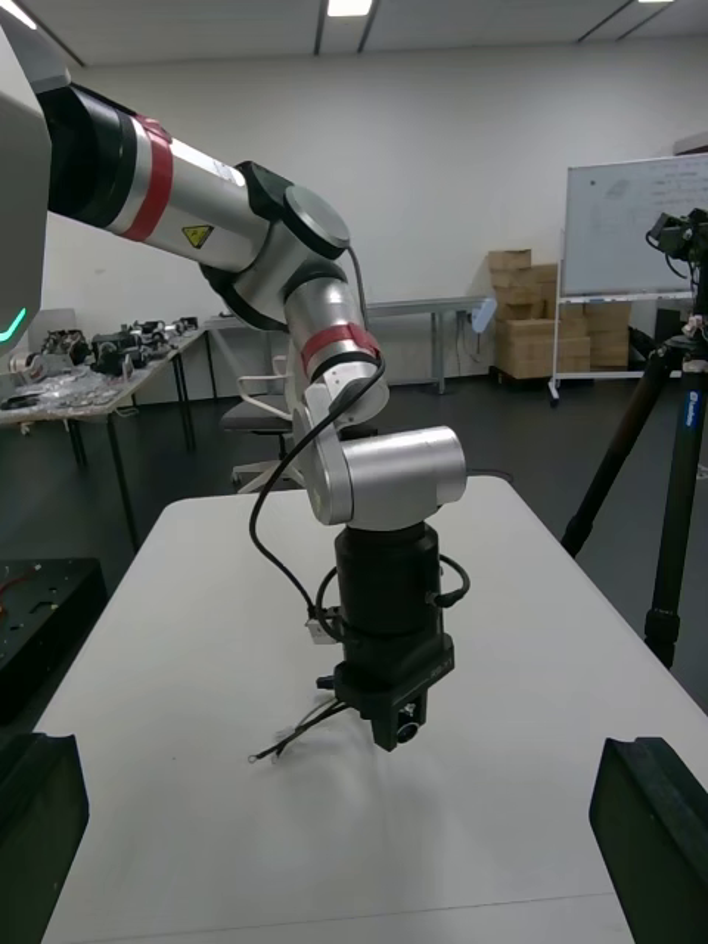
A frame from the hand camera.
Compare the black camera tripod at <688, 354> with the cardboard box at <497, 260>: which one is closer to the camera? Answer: black camera tripod
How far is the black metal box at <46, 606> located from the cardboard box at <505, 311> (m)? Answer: 4.135
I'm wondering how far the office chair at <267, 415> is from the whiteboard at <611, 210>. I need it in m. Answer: 3.267
